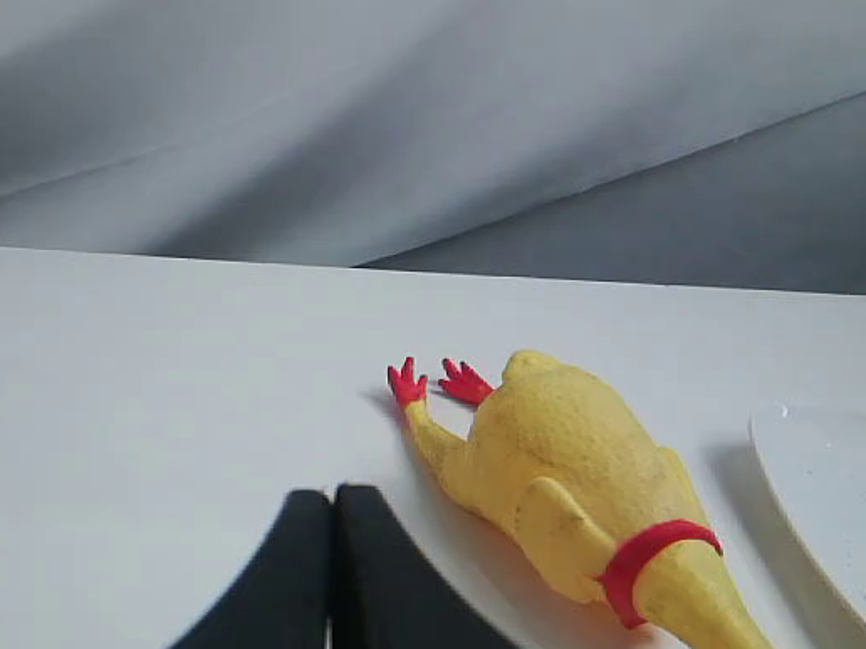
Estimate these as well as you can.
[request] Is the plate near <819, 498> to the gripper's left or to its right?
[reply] Right
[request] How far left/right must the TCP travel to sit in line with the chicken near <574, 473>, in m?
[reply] 0.099 m to the right
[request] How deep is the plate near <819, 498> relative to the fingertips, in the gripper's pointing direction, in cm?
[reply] 26.2 cm
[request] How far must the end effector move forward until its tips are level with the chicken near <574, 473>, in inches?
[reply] 7.8 in
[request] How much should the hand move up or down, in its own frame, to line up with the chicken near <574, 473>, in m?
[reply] 0.090 m down
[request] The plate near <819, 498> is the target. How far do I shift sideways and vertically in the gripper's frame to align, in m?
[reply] 0.242 m to the right, 0.137 m down
